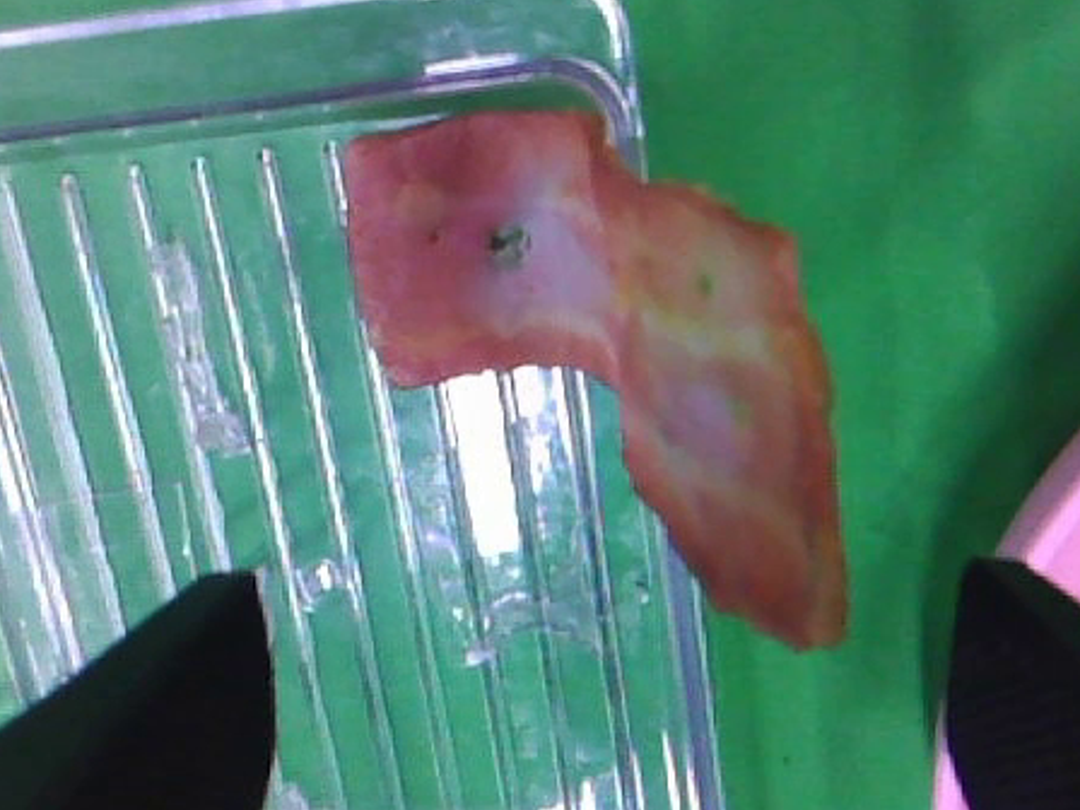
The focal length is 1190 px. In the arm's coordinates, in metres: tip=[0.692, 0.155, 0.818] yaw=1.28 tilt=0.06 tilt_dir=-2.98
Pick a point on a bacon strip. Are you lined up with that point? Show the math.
Bacon strip: at (509, 247)
Where the gripper would land: (610, 377)
Gap right in the picture ≈ -0.017 m
Gap up in the picture ≈ 0.022 m
Picture right, in the arm's axes = (cos(yaw), sin(yaw)) = (cos(1.28), sin(1.28)) = (0.287, 0.958)
Picture up, in the arm's axes = (-sin(yaw), cos(yaw)) = (-0.958, 0.287)
Move = gap right × picture right + gap up × picture up = -0.017 × (0.287, 0.958) + 0.022 × (-0.958, 0.287) = (-0.026, -0.010) m
New position = tip + move = (0.692, 0.155) + (-0.026, -0.010) = (0.666, 0.145) m
Length of the move = √((-0.026)² + (-0.010)²) = 0.028 m
Lined up (within 0.02 m)? 0.028 ≥ 0.02, so no
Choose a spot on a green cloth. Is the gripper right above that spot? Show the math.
Green cloth: at (1035, 63)
Where the gripper would land: (610, 377)
Gap right in the picture ≈ 0.066 m
Gap up in the picture ≈ 0.053 m
Picture right, in the arm's axes = (cos(yaw), sin(yaw)) = (cos(1.28), sin(1.28)) = (0.287, 0.958)
Picture up, in the arm's axes = (-sin(yaw), cos(yaw)) = (-0.958, 0.287)
Move = gap right × picture right + gap up × picture up = 0.066 × (0.287, 0.958) + 0.053 × (-0.958, 0.287) = (-0.032, 0.078) m
New position = tip + move = (0.692, 0.155) + (-0.032, 0.078) = (0.660, 0.233) m
Length of the move = √((-0.032)² + 0.078²) = 0.084 m
Lined up (within 0.02 m)? 0.084 ≥ 0.02, so no
